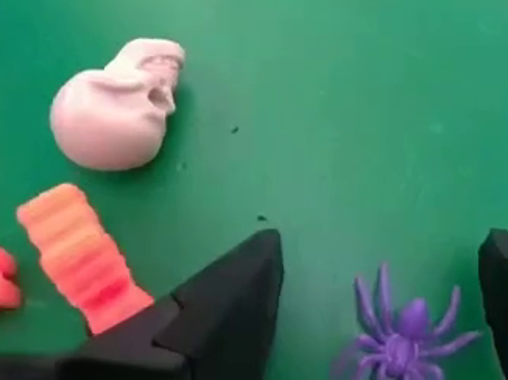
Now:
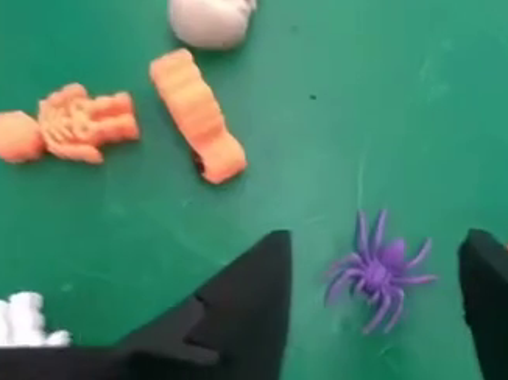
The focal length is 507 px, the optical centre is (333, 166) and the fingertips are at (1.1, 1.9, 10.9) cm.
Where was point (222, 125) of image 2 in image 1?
[125, 279]
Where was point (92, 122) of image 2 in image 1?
out of view
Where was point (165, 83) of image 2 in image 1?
[38, 232]
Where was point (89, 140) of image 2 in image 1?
out of view
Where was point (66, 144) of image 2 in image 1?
out of view
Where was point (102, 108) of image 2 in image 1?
out of view
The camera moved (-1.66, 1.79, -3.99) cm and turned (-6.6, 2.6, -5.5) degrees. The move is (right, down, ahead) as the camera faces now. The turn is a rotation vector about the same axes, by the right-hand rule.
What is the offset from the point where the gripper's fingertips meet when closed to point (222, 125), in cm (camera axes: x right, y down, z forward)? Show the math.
Same point in image 1: (125, 279)
Lens distortion: small
With the camera's turn undone = (125, 279) rotated by (6.6, -2.6, 5.5) degrees = (94, 199)
Shift in x = 94 - 222 = -128 px
Pixels from centre = 94 - 333 = -239 px
Depth = (focal length · move right - pixels from centre · move ahead) / shift = (507 · (-1.66) - (-239) · (-3.99)) / (-128) = (-841.62 - 953.61) / (-128) = -1795.23 / (-128) = 14.0 cm
Right of the camera = (x - centre x) · depth / focal length = (222 - 333) · 14.0 / 507 = -3.1 cm
Down from the camera = (y - centre y) · depth / focal length = (125 - 166) · 14.0 / 507 = -1.1 cm
Offset = (right, down, depth) - fingertips = (-3.1, -1.1, 14.0) - (1.1, 1.9, 10.9) = (-4.2, -3.0, 3.1) cm
Between the fingers? no
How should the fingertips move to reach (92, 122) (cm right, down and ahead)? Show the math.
Same point in image 1: out of view, so can't triangulate
Depth by eye ≈ 13.3 cm
Right of the camera = (x - centre x) · depth / focal length = (92 - 333) · 13.3 / 507 = -6.3 cm
Down from the camera = (y - centre y) · depth / focal length = (122 - 166) · 13.3 / 507 = -1.2 cm
Offset = (right, down, depth) - fingertips = (-6.3, -1.2, 13.3) - (1.1, 1.9, 10.9) = (-7.4, -3.1, 2.4) cm
Between the fingers? no
